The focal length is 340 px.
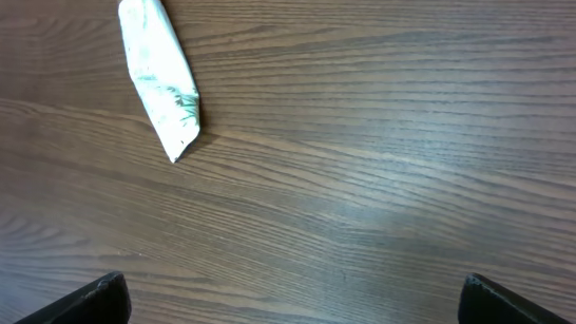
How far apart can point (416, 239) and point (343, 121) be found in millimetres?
130

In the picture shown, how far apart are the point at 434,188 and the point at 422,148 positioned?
38mm

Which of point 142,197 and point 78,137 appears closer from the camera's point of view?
point 142,197

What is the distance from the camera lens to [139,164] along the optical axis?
1.373 ft

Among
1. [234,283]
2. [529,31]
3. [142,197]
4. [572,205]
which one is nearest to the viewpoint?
[572,205]

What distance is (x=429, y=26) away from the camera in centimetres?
32.0

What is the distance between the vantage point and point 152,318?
0.394 metres

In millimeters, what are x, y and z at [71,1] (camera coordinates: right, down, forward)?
(-304, -225, 482)

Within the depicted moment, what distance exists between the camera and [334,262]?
1.086ft

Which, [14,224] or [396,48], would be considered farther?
[14,224]

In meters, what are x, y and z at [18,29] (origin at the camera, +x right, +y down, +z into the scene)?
(-0.403, -0.199, 0.514)

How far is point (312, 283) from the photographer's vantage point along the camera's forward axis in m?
0.336

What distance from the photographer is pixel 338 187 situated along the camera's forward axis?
336 millimetres

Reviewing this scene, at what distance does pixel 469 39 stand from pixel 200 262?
351mm

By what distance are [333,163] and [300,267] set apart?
11.0 cm

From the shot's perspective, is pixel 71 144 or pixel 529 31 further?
pixel 71 144

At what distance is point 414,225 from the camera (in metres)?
0.310

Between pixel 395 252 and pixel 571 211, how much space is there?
0.144 m

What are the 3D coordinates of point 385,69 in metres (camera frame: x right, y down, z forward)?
(0.095, -0.090, 0.330)

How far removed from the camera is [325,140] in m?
0.344

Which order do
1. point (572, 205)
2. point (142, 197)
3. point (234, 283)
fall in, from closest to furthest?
point (572, 205), point (234, 283), point (142, 197)

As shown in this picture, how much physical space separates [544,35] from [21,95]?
644 millimetres

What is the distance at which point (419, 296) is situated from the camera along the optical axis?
0.303m
